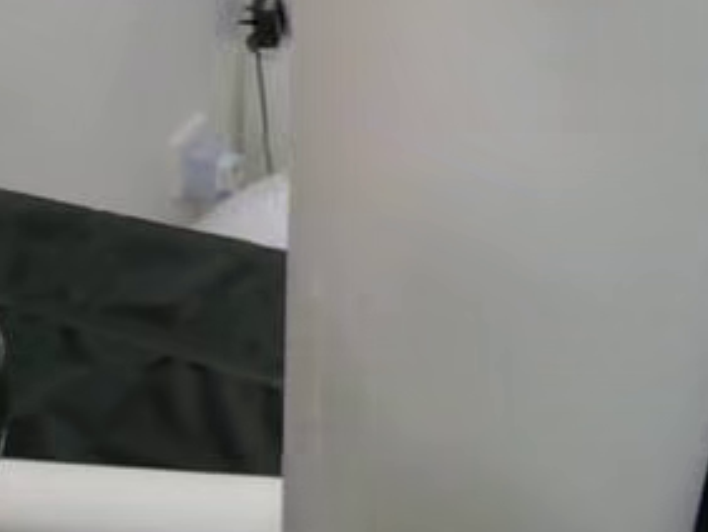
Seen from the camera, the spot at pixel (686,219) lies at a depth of 6.6 centimeters.
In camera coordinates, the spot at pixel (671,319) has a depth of 6.7 centimeters.
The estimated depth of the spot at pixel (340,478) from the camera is 7.4 centimeters.
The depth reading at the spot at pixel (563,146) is 6.2 centimeters.
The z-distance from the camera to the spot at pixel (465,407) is 6.8 centimeters.
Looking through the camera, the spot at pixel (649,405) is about 6.9 centimeters away.
